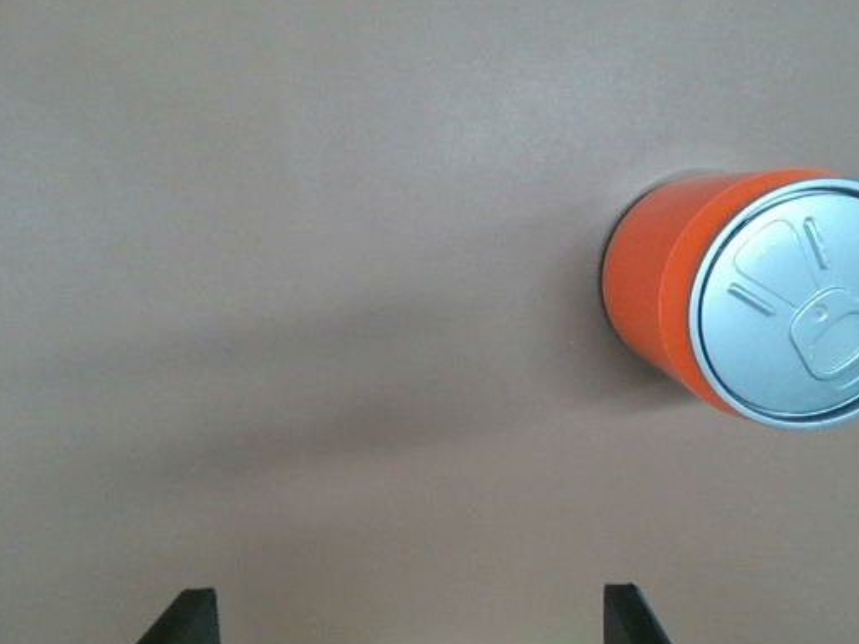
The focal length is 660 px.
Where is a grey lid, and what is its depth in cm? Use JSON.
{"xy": [817, 286], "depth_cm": 42.2}
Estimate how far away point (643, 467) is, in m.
0.660
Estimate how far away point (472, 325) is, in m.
0.623
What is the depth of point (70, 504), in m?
0.658
